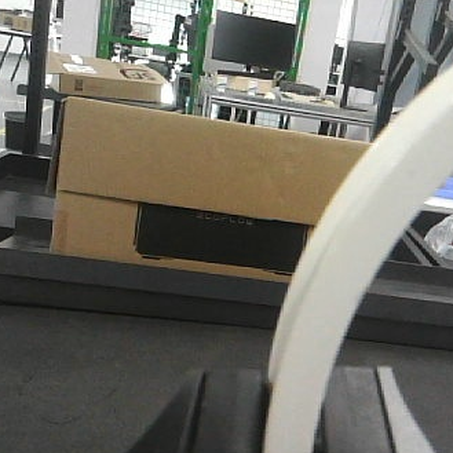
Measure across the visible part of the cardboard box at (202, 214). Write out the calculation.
Actual size ~ 21.3 cm
Edges: (194, 271), (217, 121)
Apparent size = sqrt((217 - 194)**2 + (271 - 121)**2) = 152 px
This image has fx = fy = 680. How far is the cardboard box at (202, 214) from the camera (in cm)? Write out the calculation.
Depth = focal length * actual size / apparent size = 680 * 21.3 / 152 = 95.3 cm
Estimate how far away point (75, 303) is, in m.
0.94
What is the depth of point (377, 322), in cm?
99.6
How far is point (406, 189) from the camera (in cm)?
8.8
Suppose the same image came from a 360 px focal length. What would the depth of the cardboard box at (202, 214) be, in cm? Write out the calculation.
Depth = focal length * actual size / apparent size = 360 * 21.3 / 152 = 50.4 cm
